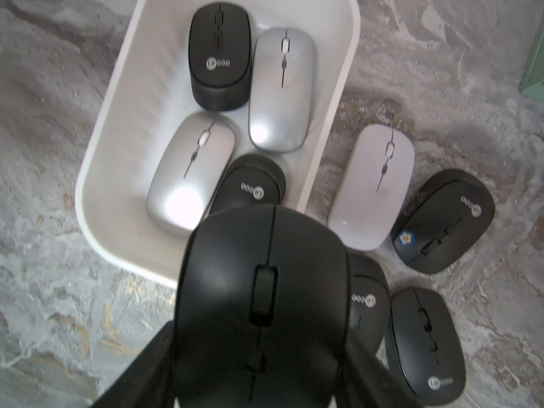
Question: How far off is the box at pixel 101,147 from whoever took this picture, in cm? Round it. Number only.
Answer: 16

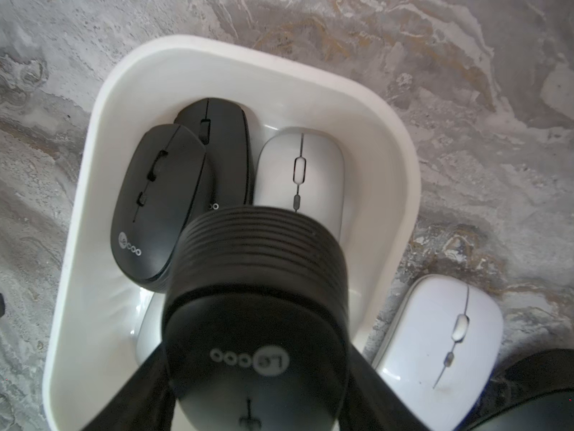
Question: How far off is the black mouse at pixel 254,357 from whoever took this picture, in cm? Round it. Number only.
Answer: 6

